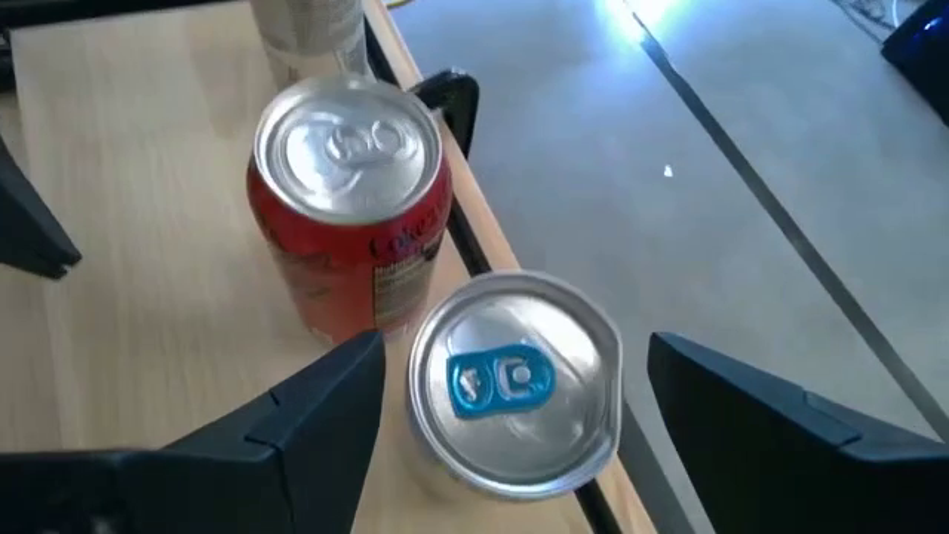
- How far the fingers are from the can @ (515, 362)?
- 0.4 centimetres in a straight line.
